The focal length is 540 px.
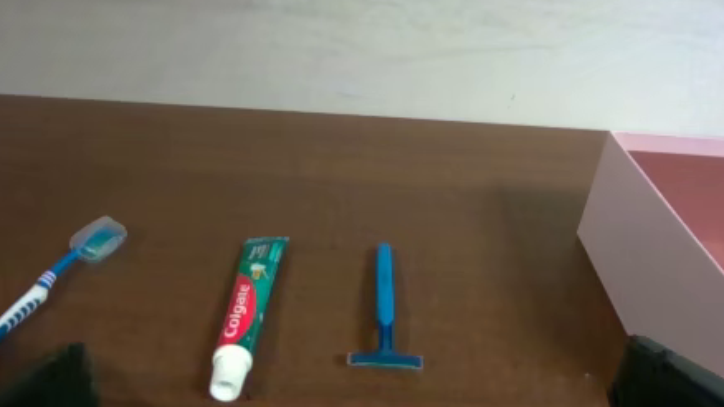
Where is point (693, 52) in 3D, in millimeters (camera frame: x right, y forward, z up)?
(359, 571, 164)

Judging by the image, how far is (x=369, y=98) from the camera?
0.616 meters

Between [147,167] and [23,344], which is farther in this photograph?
[147,167]

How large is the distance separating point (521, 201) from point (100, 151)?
1.323 feet

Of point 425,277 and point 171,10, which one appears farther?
point 171,10

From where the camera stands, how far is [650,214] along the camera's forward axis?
1.079ft

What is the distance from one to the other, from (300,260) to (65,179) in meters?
0.239

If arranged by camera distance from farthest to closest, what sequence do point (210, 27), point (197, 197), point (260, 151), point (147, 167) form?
point (210, 27) → point (260, 151) → point (147, 167) → point (197, 197)

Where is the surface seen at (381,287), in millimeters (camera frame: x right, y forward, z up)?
(12, 351, -54)

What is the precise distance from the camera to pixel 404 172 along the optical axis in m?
0.513

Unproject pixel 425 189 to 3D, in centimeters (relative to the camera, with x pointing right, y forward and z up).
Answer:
(5.8, 49.0, 1.3)

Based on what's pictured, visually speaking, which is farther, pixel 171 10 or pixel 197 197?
pixel 171 10

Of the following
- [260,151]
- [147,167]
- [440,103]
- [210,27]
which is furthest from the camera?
[440,103]

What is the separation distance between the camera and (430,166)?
52.9 cm

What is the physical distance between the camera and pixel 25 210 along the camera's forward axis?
426mm

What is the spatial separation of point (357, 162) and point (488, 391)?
276 millimetres

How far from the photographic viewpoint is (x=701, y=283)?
0.896ft

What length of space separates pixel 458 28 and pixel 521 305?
12.80 inches

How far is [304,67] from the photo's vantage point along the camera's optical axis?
0.597 m

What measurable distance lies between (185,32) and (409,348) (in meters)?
0.434

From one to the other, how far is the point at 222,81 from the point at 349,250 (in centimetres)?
30.8

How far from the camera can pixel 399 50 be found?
1.914 ft

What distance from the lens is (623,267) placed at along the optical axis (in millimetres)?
359
